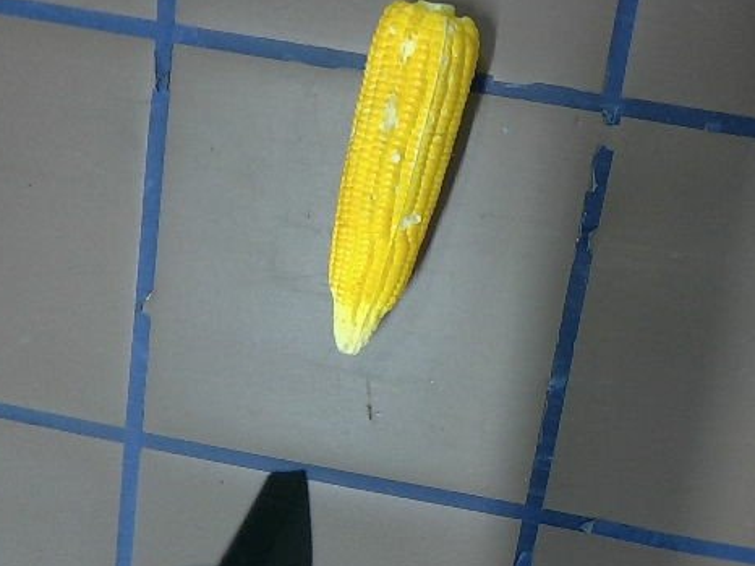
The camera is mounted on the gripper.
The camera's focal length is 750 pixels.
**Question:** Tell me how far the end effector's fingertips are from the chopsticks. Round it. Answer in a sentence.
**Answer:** I don't see the chopsticks anywhere in the frame.

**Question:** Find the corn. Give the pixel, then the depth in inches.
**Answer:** (397, 197), 14 inches

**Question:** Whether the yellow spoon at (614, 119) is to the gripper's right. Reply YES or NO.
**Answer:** No yellow spoon in view, so I can't say.

